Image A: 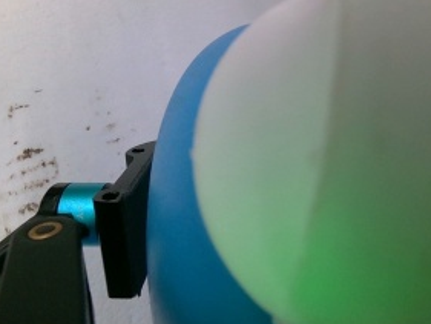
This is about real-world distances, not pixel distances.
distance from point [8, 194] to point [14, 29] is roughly 11.8 cm
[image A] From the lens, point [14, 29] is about 24.3 cm away.
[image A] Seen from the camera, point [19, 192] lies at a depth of 21.7 cm.
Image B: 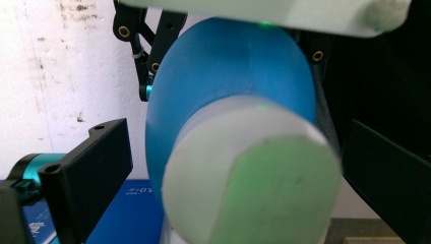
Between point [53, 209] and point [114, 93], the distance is 24.2 cm.
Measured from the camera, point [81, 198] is 6.6 cm away.
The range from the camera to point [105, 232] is 21.3 cm.
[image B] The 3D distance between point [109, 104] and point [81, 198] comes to 24.2 cm.
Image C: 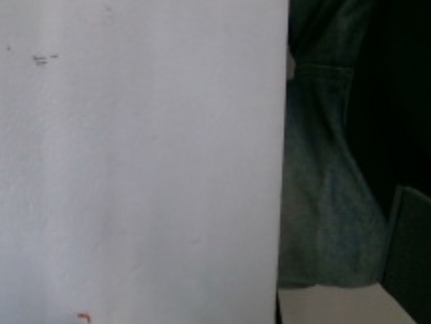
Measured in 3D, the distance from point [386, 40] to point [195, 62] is 16.4 cm.
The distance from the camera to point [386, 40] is 36.7 cm.
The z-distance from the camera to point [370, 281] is 43.0 cm.
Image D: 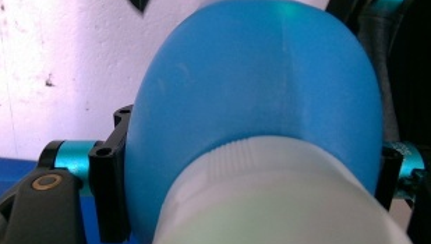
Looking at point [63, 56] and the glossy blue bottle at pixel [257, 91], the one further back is point [63, 56].
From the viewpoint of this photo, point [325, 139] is 8.3 cm away.
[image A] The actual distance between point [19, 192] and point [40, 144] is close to 3.3 cm.
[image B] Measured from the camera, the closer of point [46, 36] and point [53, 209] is point [53, 209].
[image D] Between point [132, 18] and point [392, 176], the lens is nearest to point [392, 176].
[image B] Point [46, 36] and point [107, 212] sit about 21.5 cm from each other.
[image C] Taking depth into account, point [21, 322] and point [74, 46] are 20.3 cm apart.
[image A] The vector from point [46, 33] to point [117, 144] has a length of 10.0 cm.
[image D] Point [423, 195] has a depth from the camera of 8.6 cm.
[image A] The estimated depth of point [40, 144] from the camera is 22.4 cm.
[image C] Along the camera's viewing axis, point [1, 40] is 26.2 cm out.
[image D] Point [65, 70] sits 28.1 cm from the camera.
